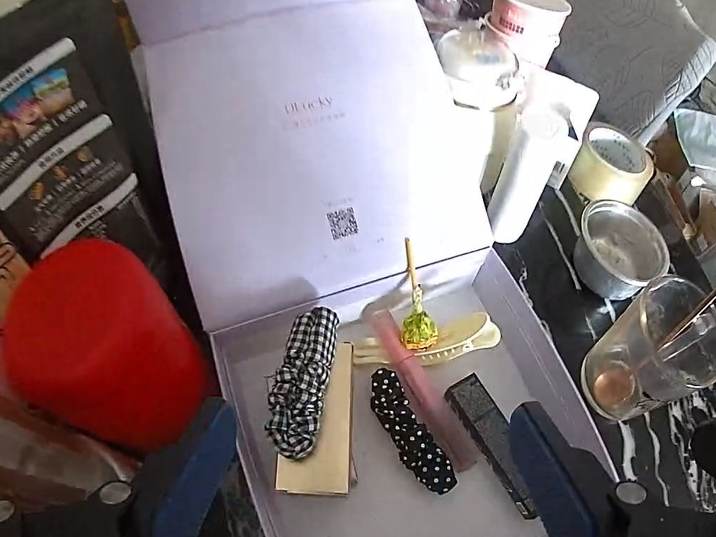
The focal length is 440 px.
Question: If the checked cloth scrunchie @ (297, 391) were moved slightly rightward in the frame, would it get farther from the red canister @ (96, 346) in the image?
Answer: Yes.

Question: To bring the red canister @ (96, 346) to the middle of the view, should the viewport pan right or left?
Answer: Left.

